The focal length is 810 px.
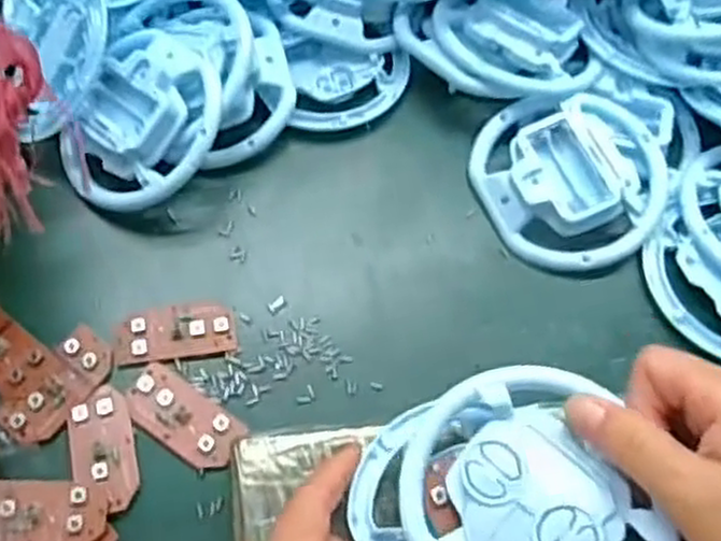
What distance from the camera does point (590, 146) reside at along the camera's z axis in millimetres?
444

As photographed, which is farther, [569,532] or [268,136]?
[268,136]

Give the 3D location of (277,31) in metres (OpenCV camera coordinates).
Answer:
(-0.050, -0.144, 0.471)

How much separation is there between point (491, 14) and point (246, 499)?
11.79 inches

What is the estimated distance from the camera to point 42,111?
440 mm

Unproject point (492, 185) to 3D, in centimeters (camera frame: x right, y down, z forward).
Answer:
(7.3, -4.9, 45.7)

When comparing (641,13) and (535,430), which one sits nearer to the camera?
(535,430)

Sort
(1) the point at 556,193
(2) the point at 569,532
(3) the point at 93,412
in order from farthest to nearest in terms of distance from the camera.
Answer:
(1) the point at 556,193, (3) the point at 93,412, (2) the point at 569,532

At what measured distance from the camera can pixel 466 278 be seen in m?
0.443

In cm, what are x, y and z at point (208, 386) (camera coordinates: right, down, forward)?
(-7.6, 5.7, 40.4)

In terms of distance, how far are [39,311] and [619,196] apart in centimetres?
31.0

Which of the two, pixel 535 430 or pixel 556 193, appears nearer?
pixel 535 430

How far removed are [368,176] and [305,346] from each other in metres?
0.111

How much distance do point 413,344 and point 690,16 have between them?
244 mm

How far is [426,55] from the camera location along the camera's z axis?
1.563 feet

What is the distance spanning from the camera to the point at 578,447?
344 millimetres

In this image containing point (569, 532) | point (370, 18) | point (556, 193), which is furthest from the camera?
point (370, 18)

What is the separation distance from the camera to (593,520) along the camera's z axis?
0.328 m

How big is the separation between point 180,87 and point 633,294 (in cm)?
26.9

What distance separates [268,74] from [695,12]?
0.244 meters

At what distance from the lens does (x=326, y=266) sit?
1.439ft

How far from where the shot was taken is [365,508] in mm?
350

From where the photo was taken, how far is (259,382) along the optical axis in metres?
0.409
